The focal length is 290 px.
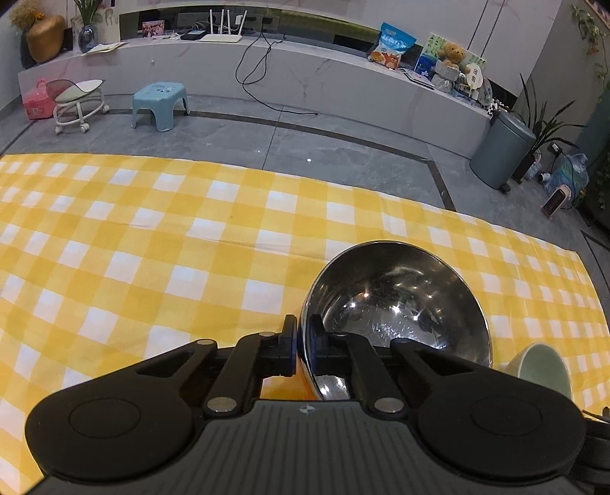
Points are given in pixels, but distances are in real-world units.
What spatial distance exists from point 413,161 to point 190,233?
1214 mm

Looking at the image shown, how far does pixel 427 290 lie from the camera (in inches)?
7.07

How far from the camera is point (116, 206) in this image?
0.781 ft

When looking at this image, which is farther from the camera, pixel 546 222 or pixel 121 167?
pixel 546 222

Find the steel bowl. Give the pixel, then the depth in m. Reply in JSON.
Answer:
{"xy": [397, 305], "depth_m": 0.182}

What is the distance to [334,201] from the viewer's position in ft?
0.96

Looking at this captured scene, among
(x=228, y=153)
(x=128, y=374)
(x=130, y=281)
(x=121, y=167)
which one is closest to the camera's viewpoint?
(x=128, y=374)

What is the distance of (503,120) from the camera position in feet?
3.42

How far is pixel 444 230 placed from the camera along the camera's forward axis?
30.5cm

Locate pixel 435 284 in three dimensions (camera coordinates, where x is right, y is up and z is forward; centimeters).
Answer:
(8.8, -1.9, 17.7)

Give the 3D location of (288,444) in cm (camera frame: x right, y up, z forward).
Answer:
(-0.3, -3.8, 4.8)

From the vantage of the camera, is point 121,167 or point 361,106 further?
point 361,106

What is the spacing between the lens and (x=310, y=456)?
0.04 meters

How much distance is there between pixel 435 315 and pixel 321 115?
1.34m

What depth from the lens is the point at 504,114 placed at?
1.04 meters

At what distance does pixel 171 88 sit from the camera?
969 mm

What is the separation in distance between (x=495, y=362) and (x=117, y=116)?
5.133 ft

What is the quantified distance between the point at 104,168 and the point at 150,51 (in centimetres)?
131.2
